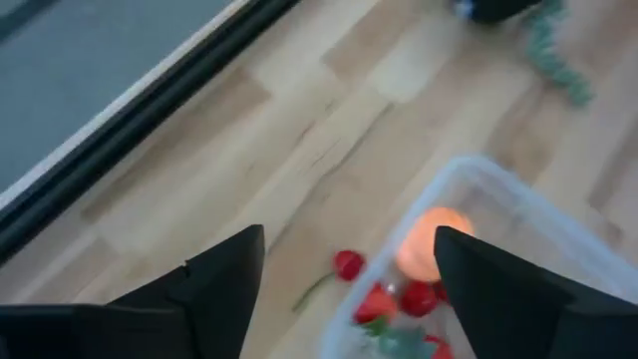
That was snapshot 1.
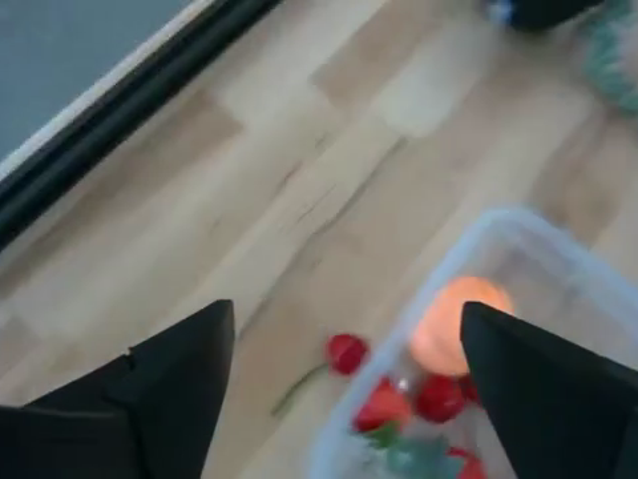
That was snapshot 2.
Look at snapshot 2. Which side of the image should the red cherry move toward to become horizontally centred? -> left
